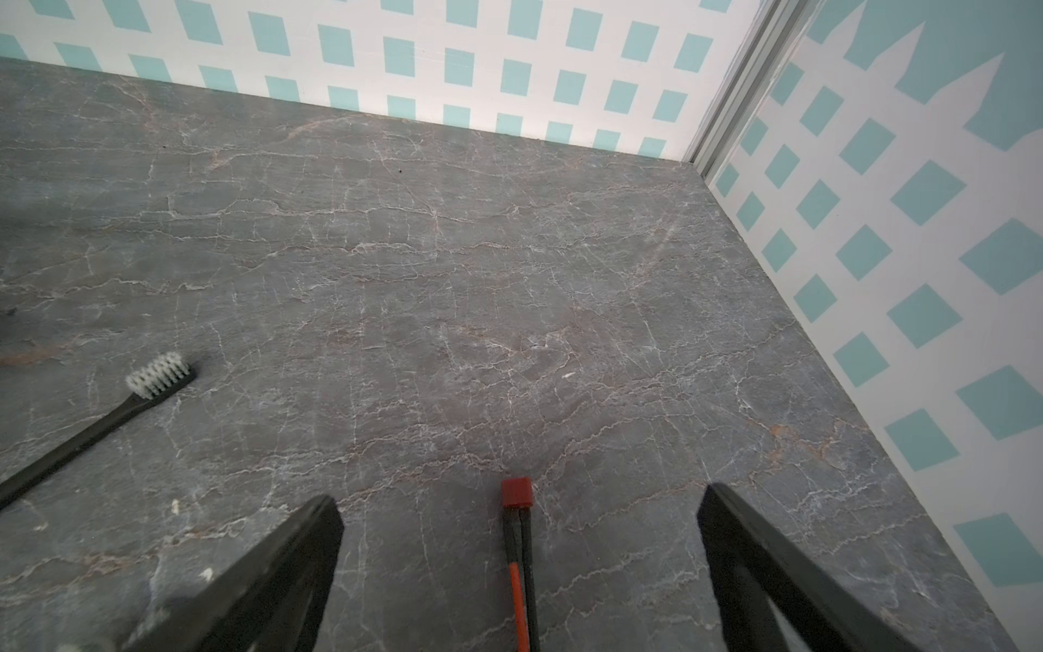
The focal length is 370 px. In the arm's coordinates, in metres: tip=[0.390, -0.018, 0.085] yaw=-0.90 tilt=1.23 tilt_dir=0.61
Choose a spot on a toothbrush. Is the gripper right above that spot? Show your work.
Toothbrush: pixel (154, 383)
Where the gripper would land: (483, 583)
Gap right in the image ≈ -0.155 m
Gap up in the image ≈ 0.062 m
Image right, in the arm's axes = (cos(yaw), sin(yaw)) = (cos(-0.90), sin(-0.90)) = (0.622, -0.783)
Image up, in the arm's axes = (-sin(yaw), cos(yaw)) = (0.783, 0.622)
Move = gap right × image right + gap up × image up = -0.155 × (0.622, -0.783) + 0.062 × (0.783, 0.622) = (-0.048, 0.160) m
Target = tip + move = (0.390, -0.018) + (-0.048, 0.160) = (0.342, 0.142) m
Distance to move = √((-0.048)² + 0.160²) = 0.167 m
Lined up (within 0.02 m)? 0.167 ≥ 0.02, so no
